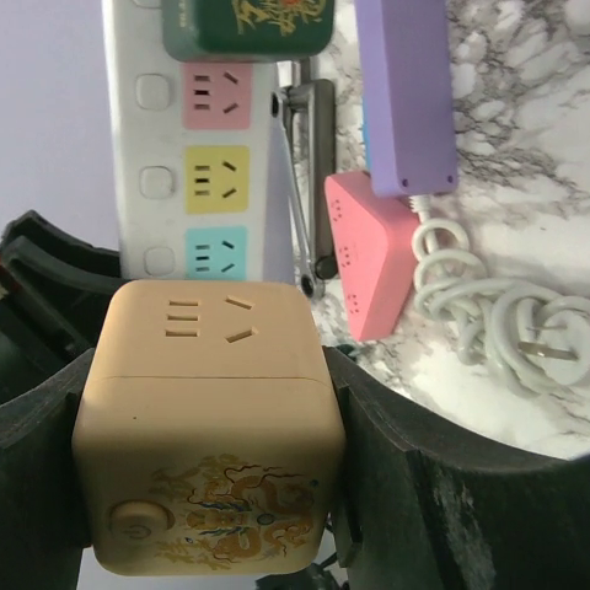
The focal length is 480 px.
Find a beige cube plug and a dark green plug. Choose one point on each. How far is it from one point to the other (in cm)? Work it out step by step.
Beige cube plug: at (209, 433), depth ~ 9.2 cm
Dark green plug: at (203, 30), depth ~ 17.2 cm
Gap across the image ~ 12.2 cm
Depth gap = 17.2 - 9.2 = 8.0 cm
Distance = sqrt(gap across the image**2 + depth gap**2) = sqrt(12.2**2 + 8.0**2) = 14.6 cm
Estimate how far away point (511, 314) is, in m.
0.258
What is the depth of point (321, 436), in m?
0.094
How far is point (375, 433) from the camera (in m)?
0.087
